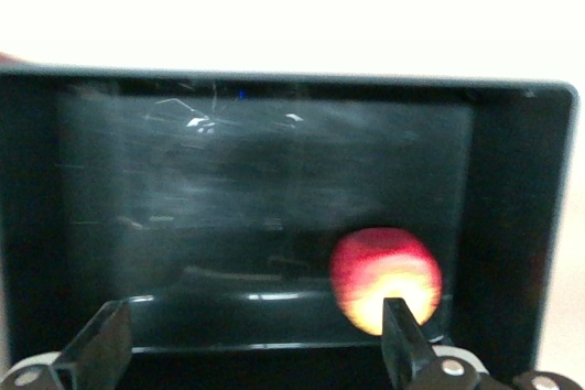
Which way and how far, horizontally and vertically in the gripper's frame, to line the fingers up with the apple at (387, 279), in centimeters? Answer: right by 7.9 centimeters and down by 3.8 centimeters
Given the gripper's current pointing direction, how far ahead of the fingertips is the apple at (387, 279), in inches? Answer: 4.8 inches
